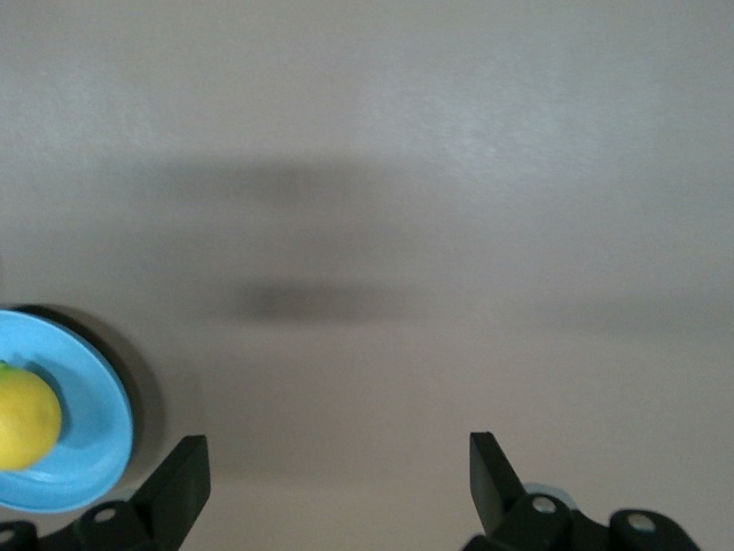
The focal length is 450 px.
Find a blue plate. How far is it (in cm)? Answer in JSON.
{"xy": [98, 402], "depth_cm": 39.9}
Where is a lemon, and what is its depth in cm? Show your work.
Location: (23, 414)
Endpoints: (31, 372), (31, 465)
Apparent size = 465 - 372 = 93 px
True size: about 7.7 cm
Depth = focal length * true size / apparent size = 450 * 7.7 / 93 = 37.3 cm
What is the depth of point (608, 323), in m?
0.356
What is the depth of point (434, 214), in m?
0.341
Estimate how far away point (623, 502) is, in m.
0.400
